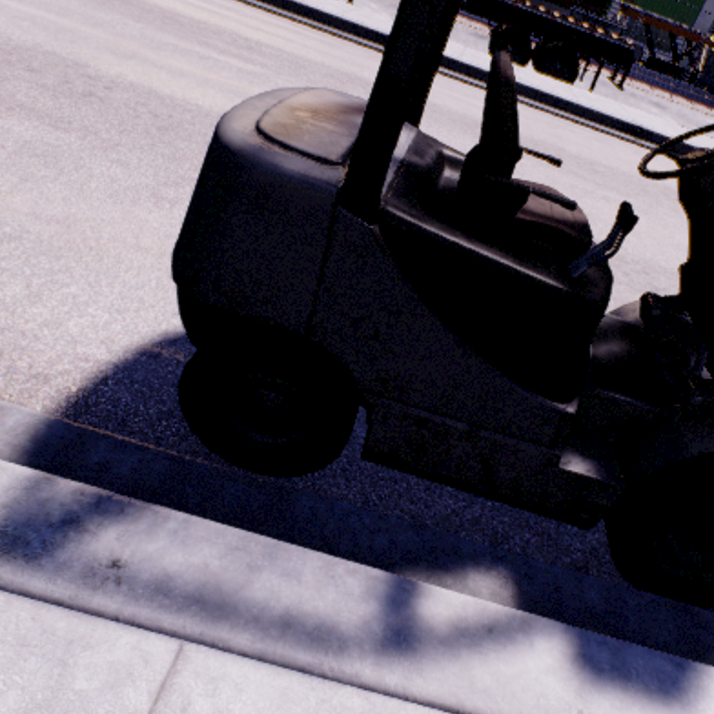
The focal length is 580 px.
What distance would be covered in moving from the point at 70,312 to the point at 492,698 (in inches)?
91.8

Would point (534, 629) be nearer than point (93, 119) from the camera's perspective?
Yes

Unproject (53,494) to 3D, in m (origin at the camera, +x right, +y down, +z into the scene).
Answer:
(-0.80, 0.37, 1.66)

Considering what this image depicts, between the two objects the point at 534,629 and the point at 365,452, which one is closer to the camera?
the point at 534,629

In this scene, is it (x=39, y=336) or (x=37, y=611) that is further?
(x=39, y=336)

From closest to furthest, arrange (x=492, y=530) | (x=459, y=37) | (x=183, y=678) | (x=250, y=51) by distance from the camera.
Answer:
1. (x=183, y=678)
2. (x=492, y=530)
3. (x=250, y=51)
4. (x=459, y=37)

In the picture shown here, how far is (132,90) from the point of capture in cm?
542

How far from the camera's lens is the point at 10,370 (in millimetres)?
2395

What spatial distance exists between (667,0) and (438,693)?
4042 cm

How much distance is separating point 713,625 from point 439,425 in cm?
130

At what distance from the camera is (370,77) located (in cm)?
878

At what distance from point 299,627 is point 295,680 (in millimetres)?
121

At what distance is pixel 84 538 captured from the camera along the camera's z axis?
158 cm

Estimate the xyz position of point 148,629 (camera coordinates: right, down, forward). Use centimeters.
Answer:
(-48, 65, 144)

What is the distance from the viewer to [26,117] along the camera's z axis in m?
4.36

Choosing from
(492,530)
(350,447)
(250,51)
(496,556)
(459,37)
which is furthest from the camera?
(459,37)

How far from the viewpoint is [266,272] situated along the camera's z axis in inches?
69.7

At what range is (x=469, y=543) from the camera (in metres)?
2.10

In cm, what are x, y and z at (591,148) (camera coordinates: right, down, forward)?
(386, -339, 914)

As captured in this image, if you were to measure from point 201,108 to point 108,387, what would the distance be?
392 centimetres

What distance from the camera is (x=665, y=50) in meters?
32.6

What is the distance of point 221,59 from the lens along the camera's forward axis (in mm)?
7189

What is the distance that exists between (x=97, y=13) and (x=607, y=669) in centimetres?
843
